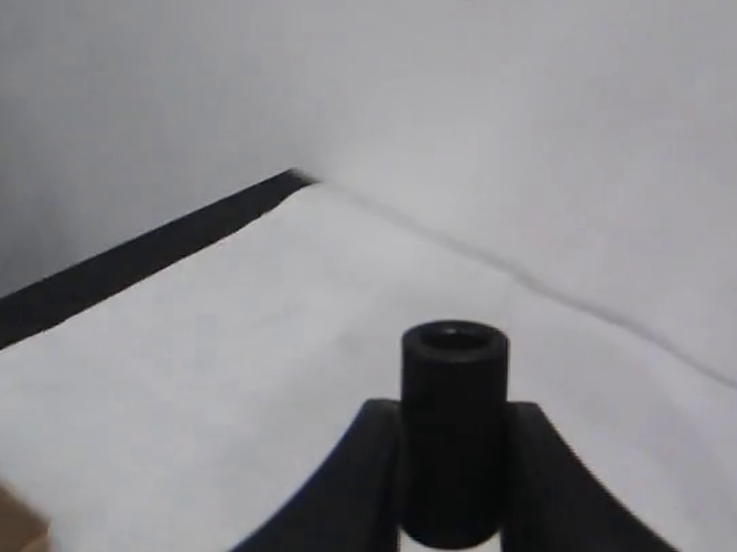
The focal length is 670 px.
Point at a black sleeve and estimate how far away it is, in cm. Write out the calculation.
Position in the image: (455, 376)
Edges: (454, 320), (457, 549)
Size in the image = √((457 - 454)² + (549 - 320)²) = 229 px
Real size ≈ 3.5 cm
Depth = focal length × real size / size in the image = 670 × 3.5 / 229 = 10.2 cm
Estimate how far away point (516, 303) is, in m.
0.663
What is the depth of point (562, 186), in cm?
61.5
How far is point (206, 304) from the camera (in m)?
0.566
